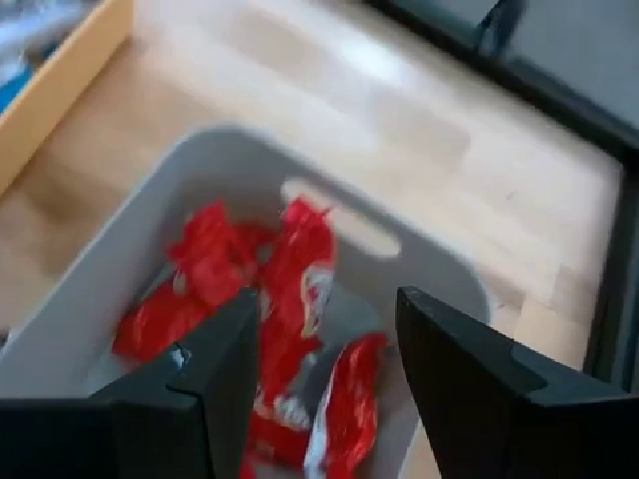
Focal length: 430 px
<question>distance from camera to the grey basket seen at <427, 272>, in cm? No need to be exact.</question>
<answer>Depth: 19 centimetres.</answer>
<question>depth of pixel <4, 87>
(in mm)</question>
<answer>That's 213 millimetres.</answer>
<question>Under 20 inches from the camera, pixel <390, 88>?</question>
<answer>yep</answer>
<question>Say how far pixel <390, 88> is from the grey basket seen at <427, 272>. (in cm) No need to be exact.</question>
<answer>I get 17 centimetres.</answer>
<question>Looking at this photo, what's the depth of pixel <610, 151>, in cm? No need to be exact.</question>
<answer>Looks like 33 centimetres.</answer>
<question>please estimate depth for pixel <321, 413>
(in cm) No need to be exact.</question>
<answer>Close to 18 centimetres.</answer>
